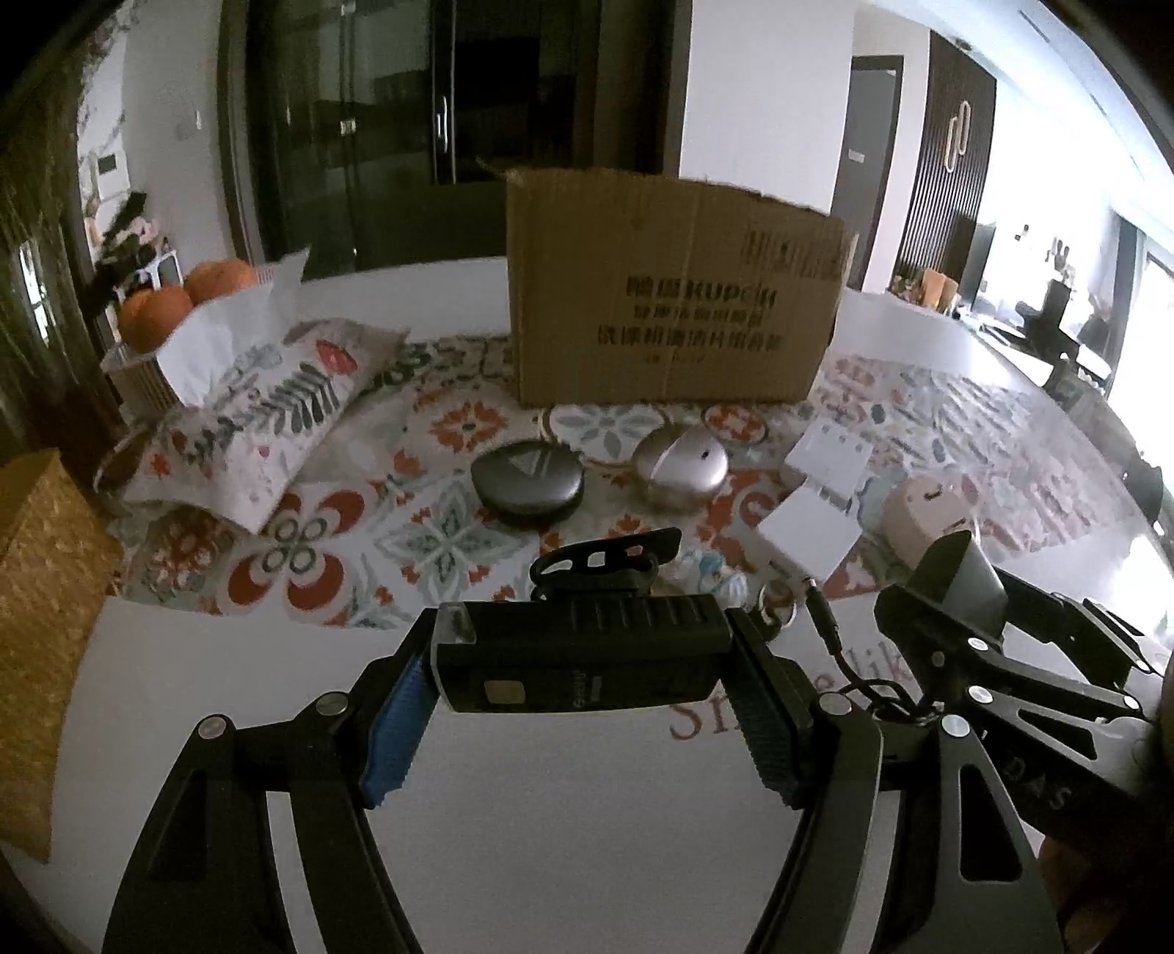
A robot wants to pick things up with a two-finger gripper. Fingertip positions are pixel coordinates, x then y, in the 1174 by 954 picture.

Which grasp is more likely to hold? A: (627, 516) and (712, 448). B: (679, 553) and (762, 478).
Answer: A

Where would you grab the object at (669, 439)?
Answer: [[613, 464], [740, 496]]

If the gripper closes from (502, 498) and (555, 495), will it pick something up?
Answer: No

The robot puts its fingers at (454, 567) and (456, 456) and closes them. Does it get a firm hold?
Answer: No

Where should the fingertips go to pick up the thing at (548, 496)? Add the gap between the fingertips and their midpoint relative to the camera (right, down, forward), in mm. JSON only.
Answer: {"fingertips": [[454, 501], [601, 492]], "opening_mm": 79, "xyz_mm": [-29, -1, 239]}

